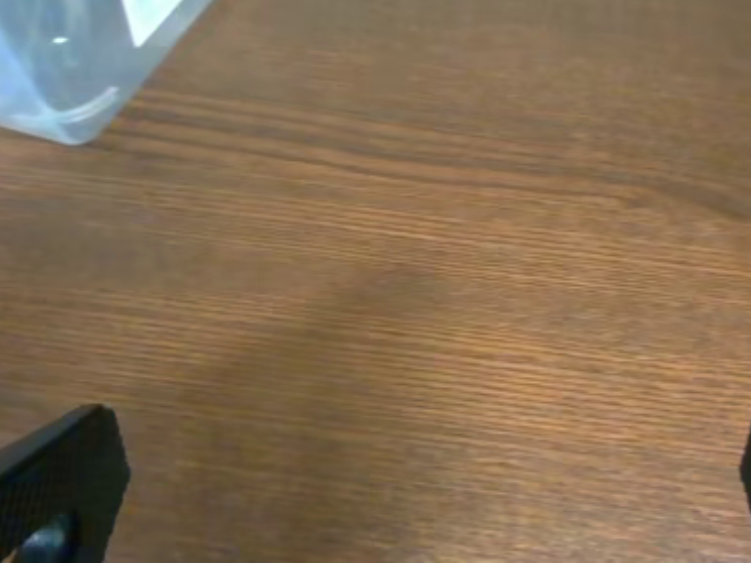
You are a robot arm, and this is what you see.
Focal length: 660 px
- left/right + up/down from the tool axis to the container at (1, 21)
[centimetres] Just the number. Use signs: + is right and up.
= (-13.1, +3.8)
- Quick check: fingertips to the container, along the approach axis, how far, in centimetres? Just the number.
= 12.9
